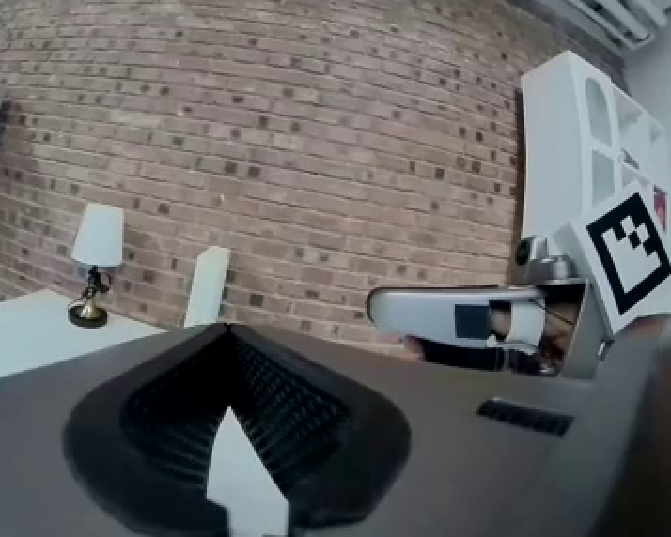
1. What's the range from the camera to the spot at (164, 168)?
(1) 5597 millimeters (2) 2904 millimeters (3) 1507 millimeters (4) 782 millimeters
(4) 782 millimeters
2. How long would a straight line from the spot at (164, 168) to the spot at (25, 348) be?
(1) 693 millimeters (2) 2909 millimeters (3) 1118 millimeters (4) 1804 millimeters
(1) 693 millimeters
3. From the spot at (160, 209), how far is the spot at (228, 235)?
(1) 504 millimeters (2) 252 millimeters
(2) 252 millimeters
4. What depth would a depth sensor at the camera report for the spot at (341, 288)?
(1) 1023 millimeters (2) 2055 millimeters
(1) 1023 millimeters
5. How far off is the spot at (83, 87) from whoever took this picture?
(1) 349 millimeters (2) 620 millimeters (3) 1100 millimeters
(2) 620 millimeters
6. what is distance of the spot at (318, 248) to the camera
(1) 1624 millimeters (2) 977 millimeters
(2) 977 millimeters
